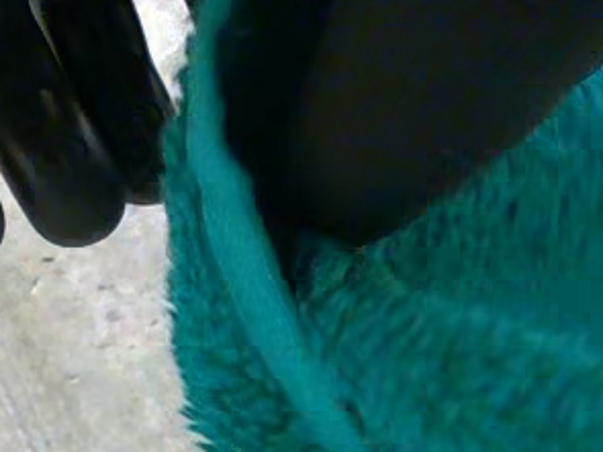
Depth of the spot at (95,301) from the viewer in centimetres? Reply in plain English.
It's about 73.2 cm away.
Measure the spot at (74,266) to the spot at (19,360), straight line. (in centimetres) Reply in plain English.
Somewhere around 10.3 cm.
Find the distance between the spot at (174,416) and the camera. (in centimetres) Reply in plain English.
It's about 73.9 cm away.
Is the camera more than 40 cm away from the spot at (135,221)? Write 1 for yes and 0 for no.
1
